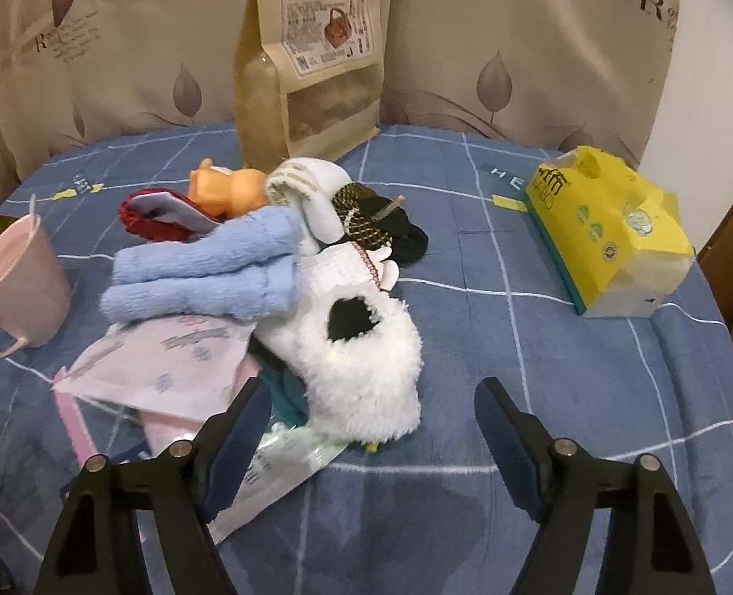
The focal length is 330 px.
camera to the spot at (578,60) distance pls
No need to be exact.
approximately 0.27 meters
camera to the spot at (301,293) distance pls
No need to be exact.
approximately 0.16 meters
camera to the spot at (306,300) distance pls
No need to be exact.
approximately 0.17 meters
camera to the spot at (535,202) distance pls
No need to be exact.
approximately 0.28 meters
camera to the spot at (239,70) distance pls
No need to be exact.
approximately 0.22 meters
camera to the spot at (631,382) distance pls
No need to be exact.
approximately 0.18 meters
